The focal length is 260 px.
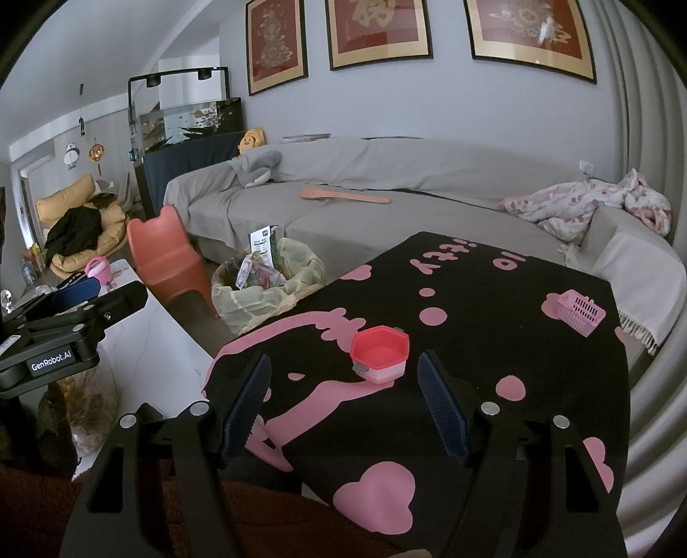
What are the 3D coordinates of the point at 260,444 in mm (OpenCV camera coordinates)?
(-98, 184, 264)

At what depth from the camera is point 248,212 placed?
1.173 meters

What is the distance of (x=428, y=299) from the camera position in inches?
16.55

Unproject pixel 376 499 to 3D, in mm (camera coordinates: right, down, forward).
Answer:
(27, 178, 171)

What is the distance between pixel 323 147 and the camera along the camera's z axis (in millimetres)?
1441

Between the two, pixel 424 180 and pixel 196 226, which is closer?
pixel 424 180

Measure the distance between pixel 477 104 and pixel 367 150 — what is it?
668 mm

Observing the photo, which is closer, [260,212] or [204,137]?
[260,212]

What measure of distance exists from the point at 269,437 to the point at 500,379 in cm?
26.4

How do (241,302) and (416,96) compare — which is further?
(416,96)

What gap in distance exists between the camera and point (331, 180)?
1481 mm

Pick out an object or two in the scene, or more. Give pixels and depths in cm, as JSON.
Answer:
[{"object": "red cup", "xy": [380, 354], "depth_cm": 29.0}, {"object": "black-and-pink cloth", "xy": [494, 344], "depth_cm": 30.9}]

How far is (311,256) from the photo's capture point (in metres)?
0.551

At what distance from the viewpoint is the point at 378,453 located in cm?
20.5

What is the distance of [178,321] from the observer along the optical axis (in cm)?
118.2

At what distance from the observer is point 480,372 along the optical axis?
27.2 centimetres

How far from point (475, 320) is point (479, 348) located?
61mm

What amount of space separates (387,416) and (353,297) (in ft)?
0.790
